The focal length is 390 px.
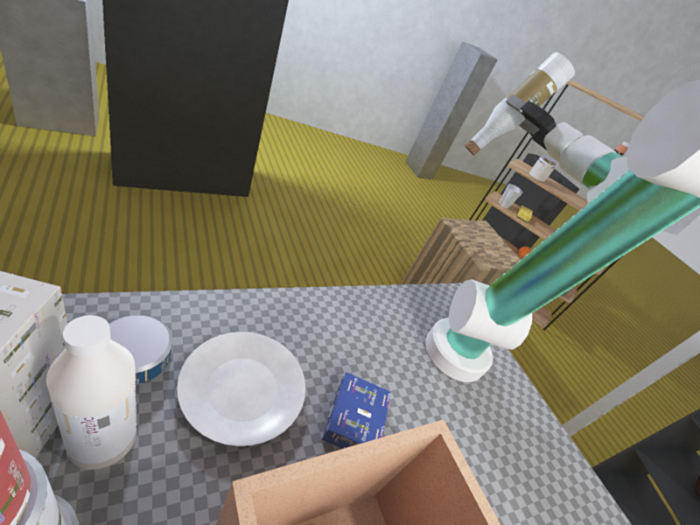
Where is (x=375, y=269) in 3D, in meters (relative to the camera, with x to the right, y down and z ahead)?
(0.134, 0.034, 2.010)

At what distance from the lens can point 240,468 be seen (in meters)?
0.439

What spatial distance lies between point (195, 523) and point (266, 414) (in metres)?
0.133

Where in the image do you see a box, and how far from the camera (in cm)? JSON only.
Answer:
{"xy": [356, 413], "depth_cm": 50.6}

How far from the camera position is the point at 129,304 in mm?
544

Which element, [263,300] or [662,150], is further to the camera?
[263,300]

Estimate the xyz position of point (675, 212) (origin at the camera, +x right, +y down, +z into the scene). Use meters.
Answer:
(0.305, -0.047, 0.362)

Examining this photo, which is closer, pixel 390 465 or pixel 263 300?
pixel 390 465

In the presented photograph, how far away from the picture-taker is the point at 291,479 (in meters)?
0.290

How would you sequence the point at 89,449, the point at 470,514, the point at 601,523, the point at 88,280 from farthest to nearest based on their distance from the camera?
the point at 88,280
the point at 601,523
the point at 89,449
the point at 470,514

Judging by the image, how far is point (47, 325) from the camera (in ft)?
1.091

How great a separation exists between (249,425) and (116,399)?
178 mm

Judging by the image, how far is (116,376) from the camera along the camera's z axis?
0.325 m

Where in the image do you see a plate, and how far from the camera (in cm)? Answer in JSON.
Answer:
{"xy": [241, 388], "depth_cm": 50.4}

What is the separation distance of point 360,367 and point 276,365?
13.3cm

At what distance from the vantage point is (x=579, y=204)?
1.857 meters

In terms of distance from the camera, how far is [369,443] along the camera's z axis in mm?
331

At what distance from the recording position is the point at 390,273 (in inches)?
79.73

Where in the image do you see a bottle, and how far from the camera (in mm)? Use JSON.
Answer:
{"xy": [94, 395], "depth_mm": 314}

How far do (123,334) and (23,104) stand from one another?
203.4 centimetres
